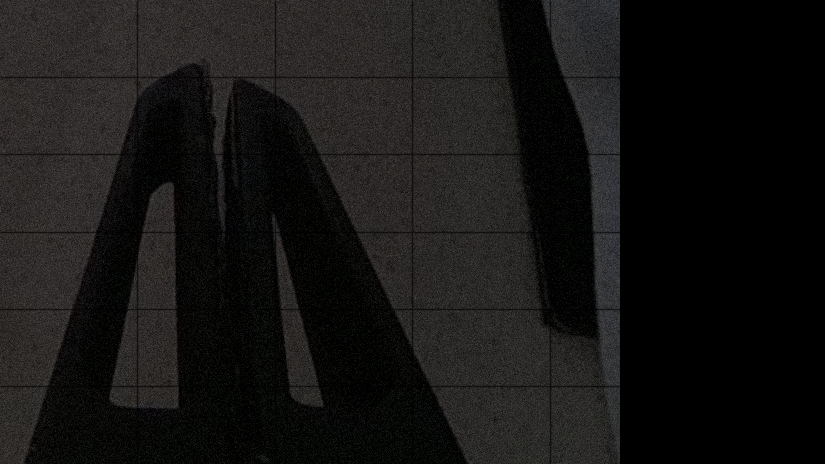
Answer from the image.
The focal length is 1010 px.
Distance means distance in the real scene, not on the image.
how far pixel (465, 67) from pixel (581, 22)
Around 4.3 centimeters
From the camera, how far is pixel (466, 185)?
Around 36.0 centimeters
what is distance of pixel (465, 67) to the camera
Around 38.5 centimeters
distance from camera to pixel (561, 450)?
Around 32.2 centimeters
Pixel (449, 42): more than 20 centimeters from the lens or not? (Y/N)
Y
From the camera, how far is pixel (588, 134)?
Around 35.9 centimeters
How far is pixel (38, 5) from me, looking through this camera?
Around 36.3 centimeters
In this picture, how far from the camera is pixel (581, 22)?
Around 38.5 centimeters
